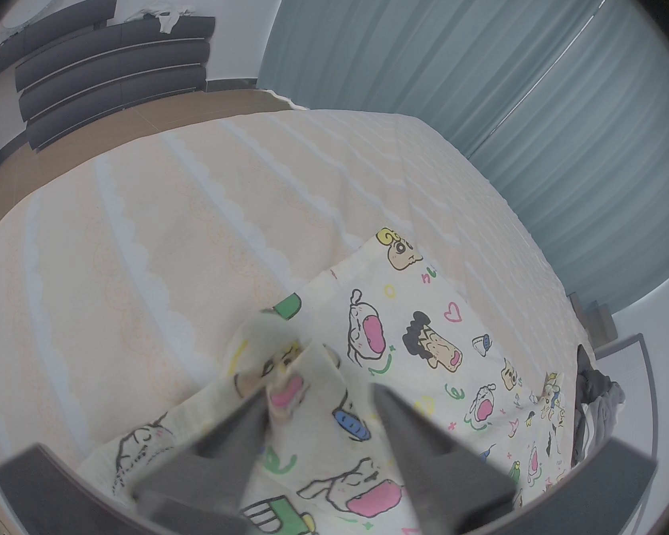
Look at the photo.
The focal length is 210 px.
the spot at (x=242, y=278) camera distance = 12.4 cm
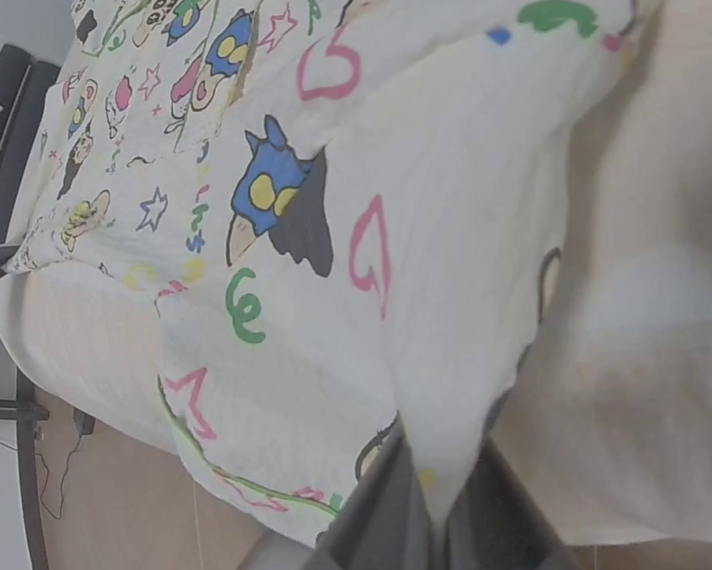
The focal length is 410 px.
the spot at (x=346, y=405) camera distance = 9.9 cm
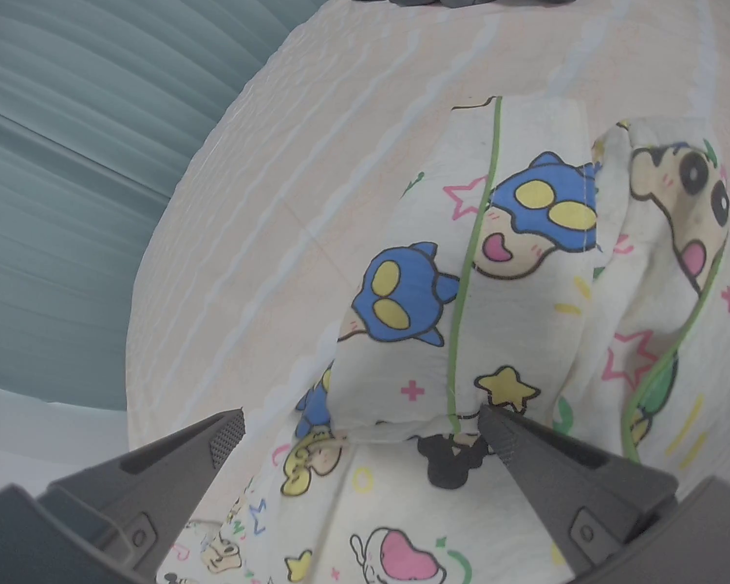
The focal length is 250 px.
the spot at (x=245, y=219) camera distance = 25.1 cm
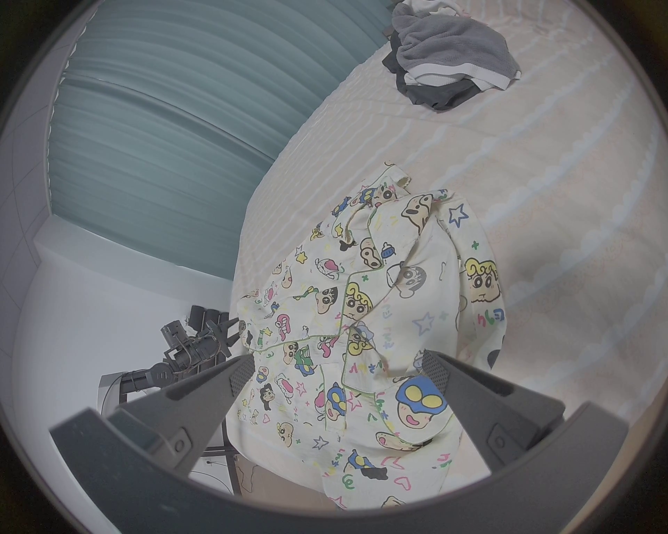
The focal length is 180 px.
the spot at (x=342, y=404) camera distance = 19.1 cm
